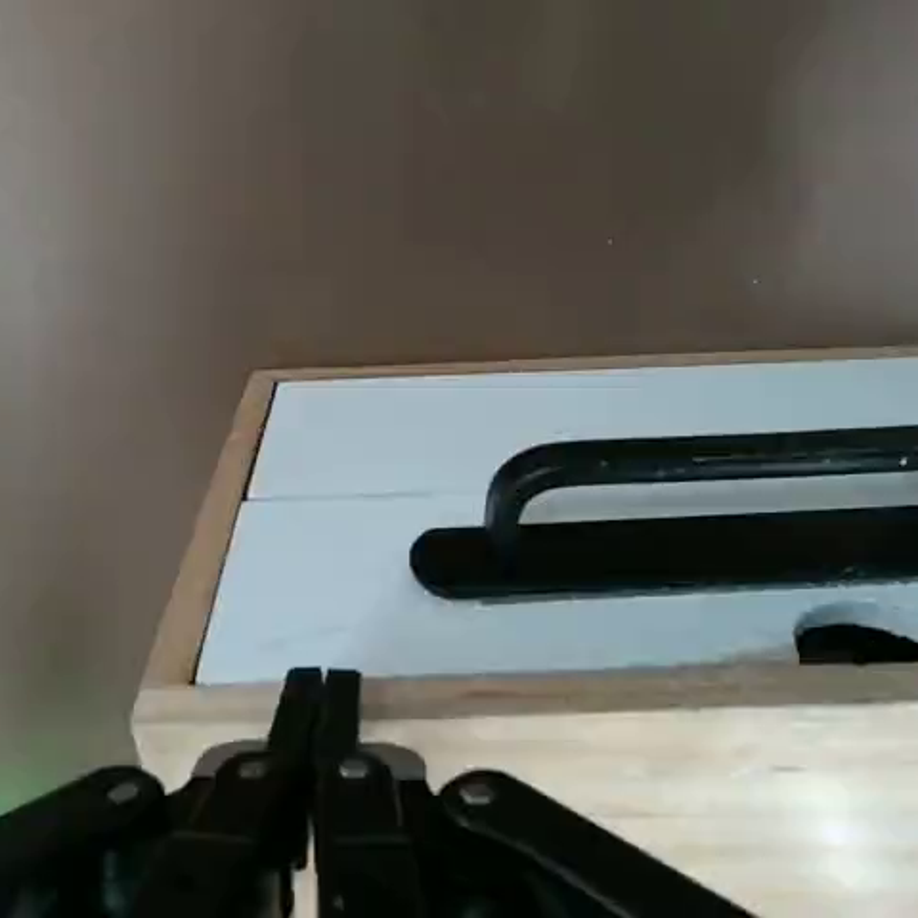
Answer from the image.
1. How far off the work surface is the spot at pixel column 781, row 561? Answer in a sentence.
It's 15.5 cm up.
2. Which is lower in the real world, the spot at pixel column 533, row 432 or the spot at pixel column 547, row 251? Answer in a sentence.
The spot at pixel column 547, row 251 is lower.
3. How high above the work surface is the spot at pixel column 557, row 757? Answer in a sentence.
Its height is 19.9 cm.
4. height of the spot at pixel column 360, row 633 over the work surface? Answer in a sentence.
Its height is 17.1 cm.
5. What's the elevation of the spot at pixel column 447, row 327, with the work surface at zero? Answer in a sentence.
It's 0.0 cm up.
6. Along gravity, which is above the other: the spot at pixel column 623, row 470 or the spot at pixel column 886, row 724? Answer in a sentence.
It's the spot at pixel column 886, row 724.
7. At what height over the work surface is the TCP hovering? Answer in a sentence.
I'd estimate 20.2 cm.
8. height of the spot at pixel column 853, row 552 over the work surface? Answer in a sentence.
Its height is 15.3 cm.
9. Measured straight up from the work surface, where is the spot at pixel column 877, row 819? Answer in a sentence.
It's 19.9 cm up.
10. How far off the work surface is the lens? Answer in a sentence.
It's 31.5 cm up.
